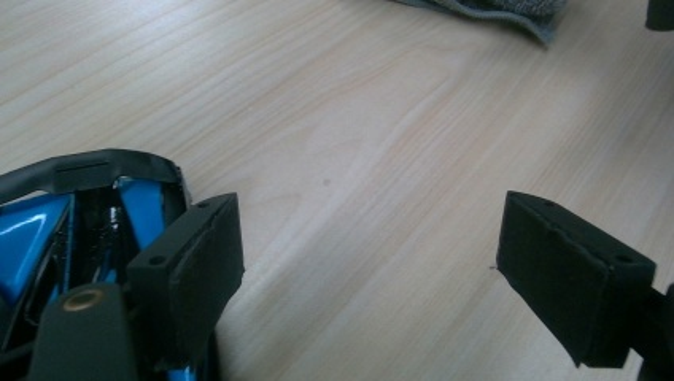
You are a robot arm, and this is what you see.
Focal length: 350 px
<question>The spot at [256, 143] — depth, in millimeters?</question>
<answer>approximately 167 millimeters</answer>
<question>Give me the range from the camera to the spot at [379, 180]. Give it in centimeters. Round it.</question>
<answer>approximately 16 centimeters</answer>
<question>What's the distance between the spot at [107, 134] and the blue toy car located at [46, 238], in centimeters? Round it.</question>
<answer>approximately 6 centimeters</answer>
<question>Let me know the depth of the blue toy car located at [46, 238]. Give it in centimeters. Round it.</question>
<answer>approximately 12 centimeters</answer>
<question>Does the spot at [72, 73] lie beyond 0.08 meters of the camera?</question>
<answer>yes</answer>
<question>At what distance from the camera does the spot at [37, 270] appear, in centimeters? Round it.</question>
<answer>approximately 11 centimeters</answer>
